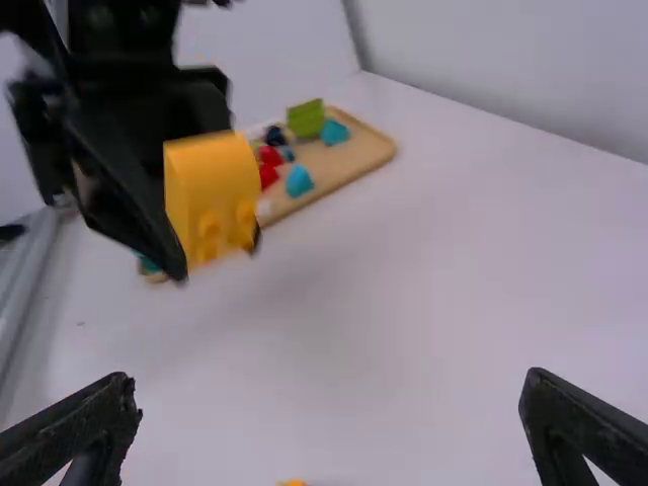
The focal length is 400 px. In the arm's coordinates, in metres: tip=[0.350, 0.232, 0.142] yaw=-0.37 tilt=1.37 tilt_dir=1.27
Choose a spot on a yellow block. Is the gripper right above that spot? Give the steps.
Yellow block: pixel (210, 177)
Where the gripper would land: below the picture
Offset right in the picture ~ -0.034 m
Offset up in the picture ~ 0.075 m
Picture right, in the arm's axes = (cos(yaw), sin(yaw)) = (cos(-0.37), sin(-0.37)) = (0.932, -0.362)
Picture up, in the arm's axes = (-sin(yaw), cos(yaw)) = (0.362, 0.932)
Move = offset right * picture right + offset up * picture up = -0.034 * (0.932, -0.362) + 0.075 * (0.362, 0.932) = (-0.005, 0.082) m
Goal = tip + move = (0.350, 0.232) + (-0.005, 0.082) = (0.345, 0.314) m
Length of the move = sqrt((-0.005)**2 + 0.082**2) = 0.082 m
Lined up (within 0.02 m)? 0.082 >= 0.02, so no
